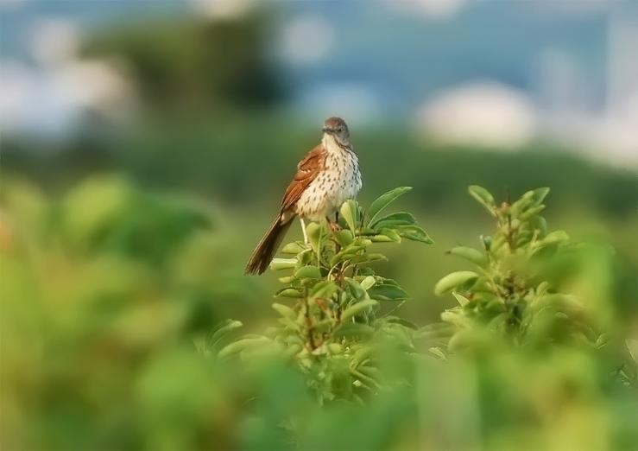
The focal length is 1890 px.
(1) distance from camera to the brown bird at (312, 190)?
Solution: 2.55 m
